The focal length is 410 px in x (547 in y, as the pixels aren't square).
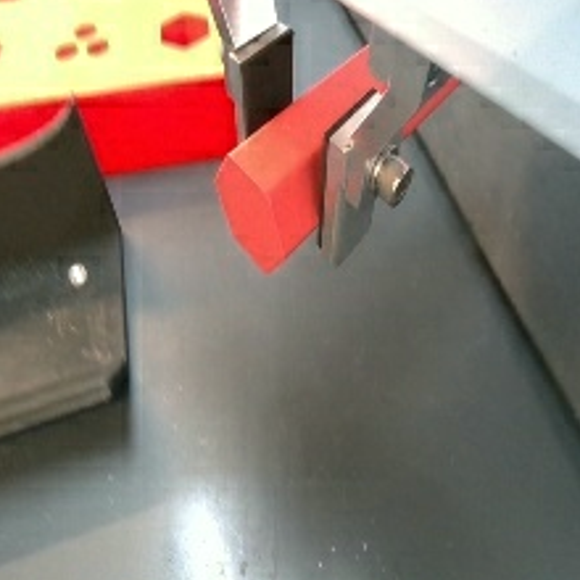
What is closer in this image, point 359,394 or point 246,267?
point 359,394

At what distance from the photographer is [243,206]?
5.03 inches

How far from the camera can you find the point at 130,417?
0.662 feet

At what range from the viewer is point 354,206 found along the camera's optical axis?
0.382 feet

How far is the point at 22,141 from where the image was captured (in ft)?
0.816

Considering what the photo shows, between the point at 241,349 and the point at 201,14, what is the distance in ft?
0.594

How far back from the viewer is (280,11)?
1.244 feet

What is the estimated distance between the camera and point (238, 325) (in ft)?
0.741

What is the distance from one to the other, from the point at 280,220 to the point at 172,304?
12.8cm

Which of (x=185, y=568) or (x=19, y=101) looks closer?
(x=185, y=568)

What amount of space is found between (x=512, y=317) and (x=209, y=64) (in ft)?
0.688

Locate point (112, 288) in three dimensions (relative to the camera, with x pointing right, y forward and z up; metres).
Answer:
(-0.100, 0.228, 0.001)

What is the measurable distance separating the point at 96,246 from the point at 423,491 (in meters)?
0.203

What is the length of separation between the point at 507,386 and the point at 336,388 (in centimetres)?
8.7

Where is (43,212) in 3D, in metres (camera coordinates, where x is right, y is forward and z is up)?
(-0.137, 0.223, 0.032)

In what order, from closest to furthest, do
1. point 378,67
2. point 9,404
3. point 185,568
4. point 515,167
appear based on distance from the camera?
point 378,67 → point 185,568 → point 9,404 → point 515,167

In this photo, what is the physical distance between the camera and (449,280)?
0.239 metres

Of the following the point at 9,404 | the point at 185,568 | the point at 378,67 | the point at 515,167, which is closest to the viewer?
the point at 378,67

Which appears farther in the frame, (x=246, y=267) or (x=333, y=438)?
(x=246, y=267)

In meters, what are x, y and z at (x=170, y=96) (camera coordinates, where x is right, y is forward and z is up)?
(-0.074, 0.250, 0.090)

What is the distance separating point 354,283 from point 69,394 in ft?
0.494

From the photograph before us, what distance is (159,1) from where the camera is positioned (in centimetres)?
28.9

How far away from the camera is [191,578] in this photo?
0.171 meters
